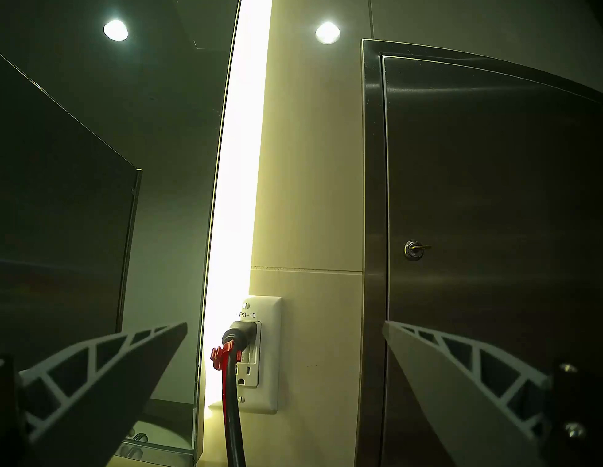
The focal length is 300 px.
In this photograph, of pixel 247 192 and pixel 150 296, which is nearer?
pixel 150 296

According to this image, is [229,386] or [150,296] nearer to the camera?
[229,386]

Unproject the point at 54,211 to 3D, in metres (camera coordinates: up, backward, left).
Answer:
(0.025, -0.284, 0.266)

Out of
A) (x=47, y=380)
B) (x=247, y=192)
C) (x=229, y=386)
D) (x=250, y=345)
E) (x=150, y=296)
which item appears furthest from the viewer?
(x=247, y=192)

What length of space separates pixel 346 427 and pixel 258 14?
1.734ft

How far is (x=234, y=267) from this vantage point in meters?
0.32

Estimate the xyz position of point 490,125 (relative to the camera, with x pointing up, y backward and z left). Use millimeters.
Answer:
(136, -358, -238)

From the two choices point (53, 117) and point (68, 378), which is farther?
point (53, 117)

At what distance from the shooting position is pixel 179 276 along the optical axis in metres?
0.27

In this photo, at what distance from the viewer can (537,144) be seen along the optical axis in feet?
1.17

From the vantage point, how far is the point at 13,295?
261mm

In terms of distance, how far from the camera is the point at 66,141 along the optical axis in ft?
0.98

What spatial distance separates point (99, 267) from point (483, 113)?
1.570 ft

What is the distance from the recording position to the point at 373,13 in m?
0.39

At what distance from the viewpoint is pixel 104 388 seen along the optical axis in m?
0.07

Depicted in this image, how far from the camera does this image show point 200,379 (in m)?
0.24

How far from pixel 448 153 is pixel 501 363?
32.9cm

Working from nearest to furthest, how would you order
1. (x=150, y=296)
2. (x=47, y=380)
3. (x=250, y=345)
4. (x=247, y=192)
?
(x=47, y=380)
(x=150, y=296)
(x=250, y=345)
(x=247, y=192)

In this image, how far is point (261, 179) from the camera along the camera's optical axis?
34.2 centimetres

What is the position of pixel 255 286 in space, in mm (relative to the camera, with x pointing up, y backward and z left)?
(-57, -318, 49)

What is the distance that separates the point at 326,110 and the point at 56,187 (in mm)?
323

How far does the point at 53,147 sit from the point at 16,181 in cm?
6.3

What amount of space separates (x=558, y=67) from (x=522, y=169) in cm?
22.9
